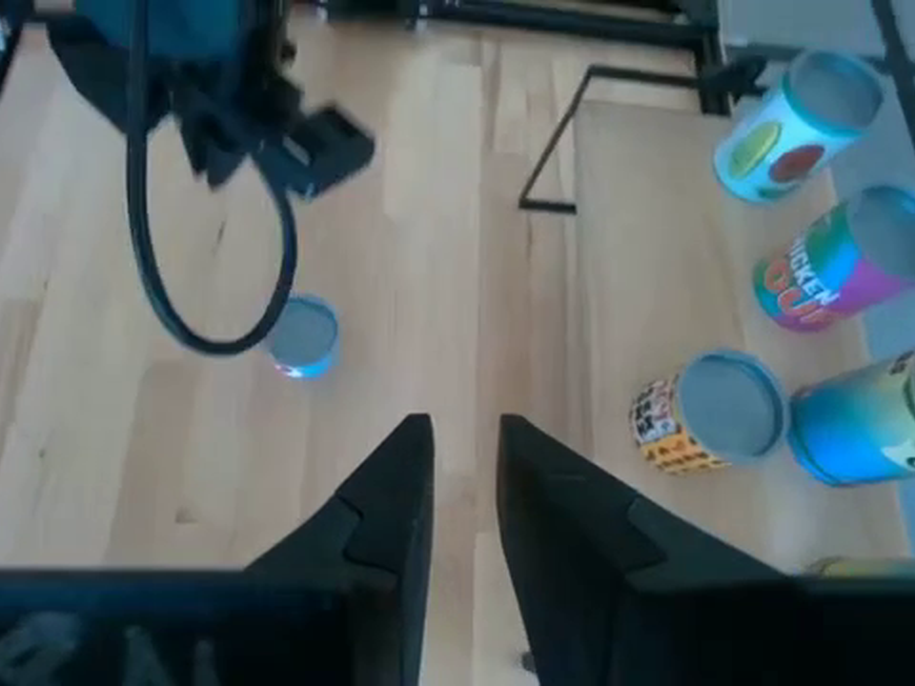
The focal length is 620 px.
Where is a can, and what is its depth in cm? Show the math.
Location: (813, 115)
Opposite edges: (765, 98), (832, 157)
Span in pixels = √((832 − 765)² + (157 − 98)²) = 89 px
Actual span ≈ 5.8 cm
Distance = focal length × actual span ÷ span in pixels = 620 × 5.8 ÷ 89 = 40.4 cm
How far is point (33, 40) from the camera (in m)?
0.620
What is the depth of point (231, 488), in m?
0.491
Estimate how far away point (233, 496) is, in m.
0.489
